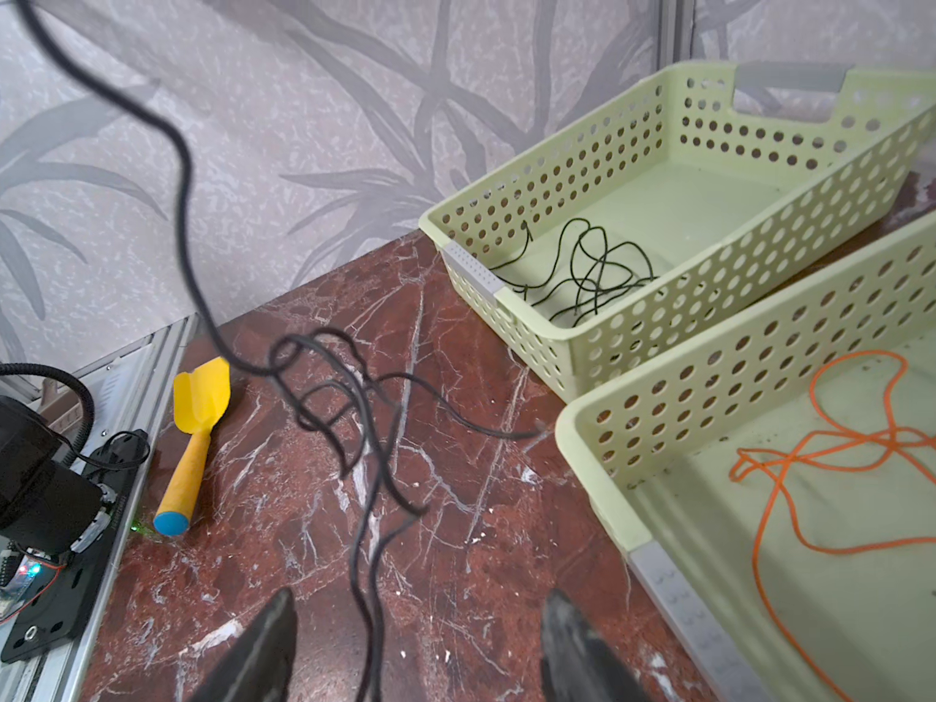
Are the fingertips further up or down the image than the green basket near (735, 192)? down
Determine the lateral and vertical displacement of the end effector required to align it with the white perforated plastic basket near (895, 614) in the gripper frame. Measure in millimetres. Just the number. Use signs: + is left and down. (-203, 75)
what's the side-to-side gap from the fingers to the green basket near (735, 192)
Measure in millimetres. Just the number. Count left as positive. -293
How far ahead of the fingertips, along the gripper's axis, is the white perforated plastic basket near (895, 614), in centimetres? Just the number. 4.8
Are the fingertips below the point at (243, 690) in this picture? no
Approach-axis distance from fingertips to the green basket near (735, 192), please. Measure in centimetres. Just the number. 33.1
